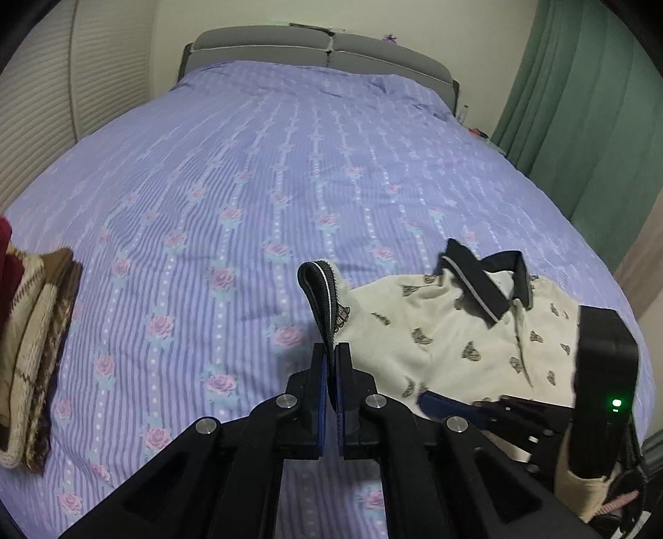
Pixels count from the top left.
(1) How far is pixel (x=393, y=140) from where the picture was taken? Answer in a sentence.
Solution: In this image, the depth of pixel (x=393, y=140) is roughly 21.0 in.
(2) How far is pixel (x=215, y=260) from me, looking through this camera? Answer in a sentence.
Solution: In this image, the depth of pixel (x=215, y=260) is roughly 8.5 in.
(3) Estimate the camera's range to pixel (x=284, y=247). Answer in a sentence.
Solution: In camera coordinates, pixel (x=284, y=247) has a depth of 9.5 in.
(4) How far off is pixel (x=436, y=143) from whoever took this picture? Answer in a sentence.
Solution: The camera depth at pixel (x=436, y=143) is 24.4 in.
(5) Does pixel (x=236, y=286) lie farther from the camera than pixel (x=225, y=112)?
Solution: No
